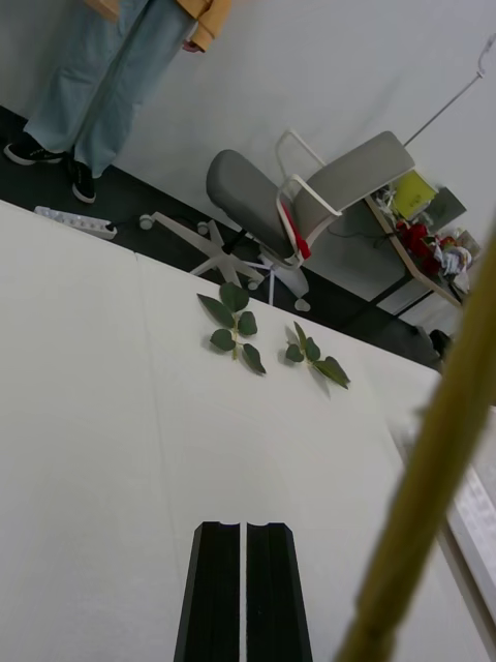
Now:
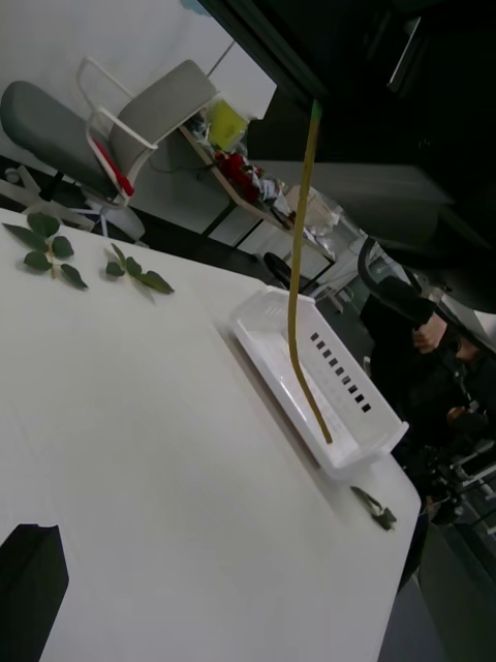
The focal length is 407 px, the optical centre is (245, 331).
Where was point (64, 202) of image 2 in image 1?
[240, 255]
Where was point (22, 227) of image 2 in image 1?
[214, 298]
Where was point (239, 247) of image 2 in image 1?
[400, 317]
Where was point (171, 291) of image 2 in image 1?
[347, 382]
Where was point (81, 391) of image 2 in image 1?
[243, 508]
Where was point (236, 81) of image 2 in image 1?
[430, 151]
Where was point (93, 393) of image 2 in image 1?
[255, 512]
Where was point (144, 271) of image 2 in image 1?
[322, 356]
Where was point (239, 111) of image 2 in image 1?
[428, 180]
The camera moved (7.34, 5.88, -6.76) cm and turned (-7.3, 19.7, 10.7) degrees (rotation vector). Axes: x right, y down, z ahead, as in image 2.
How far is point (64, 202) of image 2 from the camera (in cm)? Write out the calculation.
In image 1: (240, 255)
Lens distortion: small
With the camera's turn undone = (240, 255) rotated by (7.3, -19.7, -10.7) degrees = (70, 208)
Shift in x = 70 - 64 = 6 px, too small to triangulate
Estimated depth ≈ 210.2 cm
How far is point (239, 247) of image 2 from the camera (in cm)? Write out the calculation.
In image 1: (400, 317)
Lens distortion: small
With the camera's turn undone = (400, 317) rotated by (7.3, -19.7, -10.7) degrees = (245, 252)
Shift in x = 245 - 239 = 6 px, too small to triangulate
Estimated depth ≈ 400.5 cm
